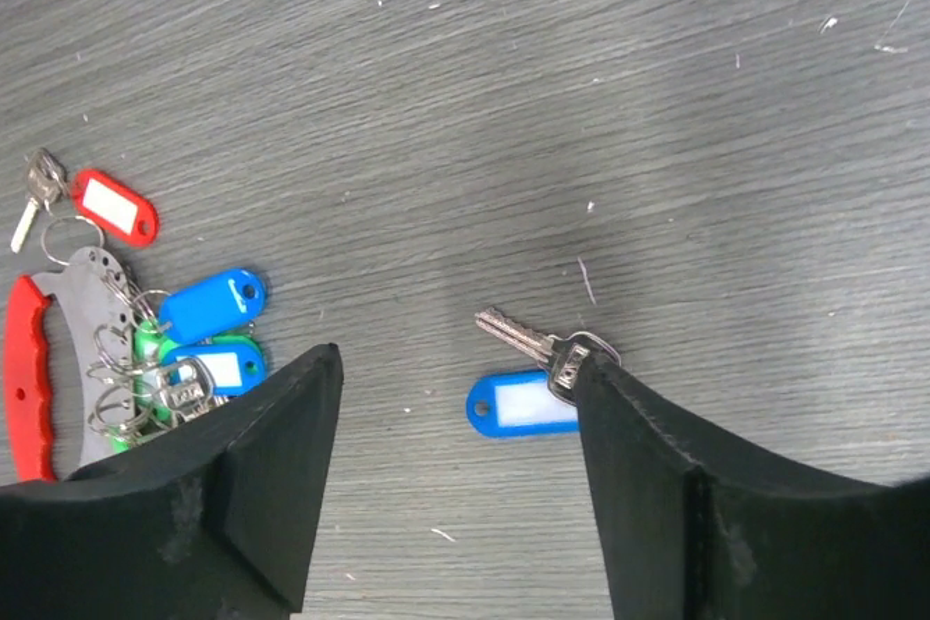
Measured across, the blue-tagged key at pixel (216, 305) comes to 0.021 meters.
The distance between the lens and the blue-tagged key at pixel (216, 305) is 0.242 meters.
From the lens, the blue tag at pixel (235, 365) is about 0.246 meters away.
